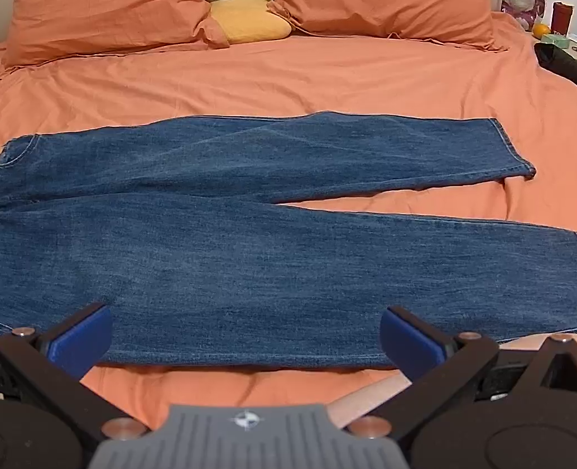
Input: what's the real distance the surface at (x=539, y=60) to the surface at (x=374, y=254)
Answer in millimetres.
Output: about 941 mm
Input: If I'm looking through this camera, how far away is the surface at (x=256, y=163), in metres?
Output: about 0.583 m
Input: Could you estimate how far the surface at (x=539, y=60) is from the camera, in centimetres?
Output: about 95.2 cm
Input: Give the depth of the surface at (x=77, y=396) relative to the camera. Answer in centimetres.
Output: about 6.3 cm
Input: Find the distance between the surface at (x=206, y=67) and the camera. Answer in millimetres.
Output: about 859 mm
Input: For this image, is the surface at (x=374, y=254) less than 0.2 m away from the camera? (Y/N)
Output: N
